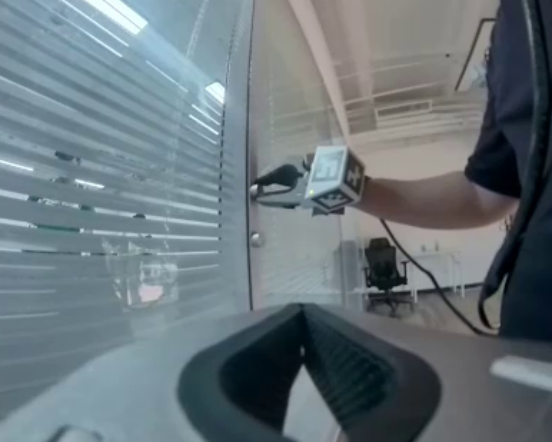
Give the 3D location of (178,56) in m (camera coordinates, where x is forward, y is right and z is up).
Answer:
(0.290, -0.172, 0.274)

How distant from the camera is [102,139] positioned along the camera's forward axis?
20.1 centimetres

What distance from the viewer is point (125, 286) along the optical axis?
223mm

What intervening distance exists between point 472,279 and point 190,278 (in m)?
3.99

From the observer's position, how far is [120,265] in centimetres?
22.1

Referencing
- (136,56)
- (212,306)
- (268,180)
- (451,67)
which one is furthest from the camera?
(451,67)

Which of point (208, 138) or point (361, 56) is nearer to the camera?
point (208, 138)

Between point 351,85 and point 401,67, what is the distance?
81.8 centimetres

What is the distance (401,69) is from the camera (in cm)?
239.9

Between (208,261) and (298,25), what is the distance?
140.0 cm

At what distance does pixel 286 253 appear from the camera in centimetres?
60.2

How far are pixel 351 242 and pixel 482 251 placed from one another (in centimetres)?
266.5

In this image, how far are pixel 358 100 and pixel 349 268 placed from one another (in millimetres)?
2802

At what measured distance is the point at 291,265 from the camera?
0.62m

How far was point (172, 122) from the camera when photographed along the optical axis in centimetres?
29.1

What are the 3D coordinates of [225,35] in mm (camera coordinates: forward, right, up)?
(399, -128, 435)

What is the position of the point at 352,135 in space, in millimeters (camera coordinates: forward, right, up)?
(3476, 1348, 1507)

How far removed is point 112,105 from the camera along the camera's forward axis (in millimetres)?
206

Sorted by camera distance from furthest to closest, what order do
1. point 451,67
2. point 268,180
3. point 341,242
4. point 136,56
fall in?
point 451,67, point 341,242, point 268,180, point 136,56

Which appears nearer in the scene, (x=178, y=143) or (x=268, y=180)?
(x=178, y=143)

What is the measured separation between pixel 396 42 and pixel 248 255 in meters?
3.19

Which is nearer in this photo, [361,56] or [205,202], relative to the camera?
[205,202]

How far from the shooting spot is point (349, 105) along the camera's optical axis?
3226 mm
